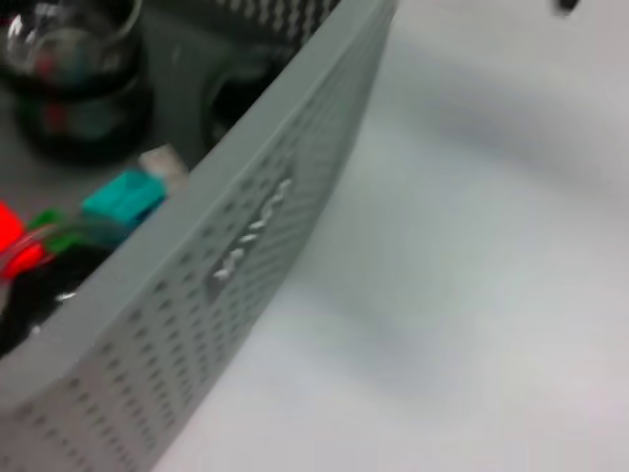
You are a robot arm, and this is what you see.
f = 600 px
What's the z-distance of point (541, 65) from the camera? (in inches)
16.7
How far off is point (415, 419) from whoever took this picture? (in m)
0.273
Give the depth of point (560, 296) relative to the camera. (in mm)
318
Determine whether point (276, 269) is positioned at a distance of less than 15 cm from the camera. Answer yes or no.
No
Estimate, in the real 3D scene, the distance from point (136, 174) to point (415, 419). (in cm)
18.4
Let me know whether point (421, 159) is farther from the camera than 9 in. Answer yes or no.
Yes
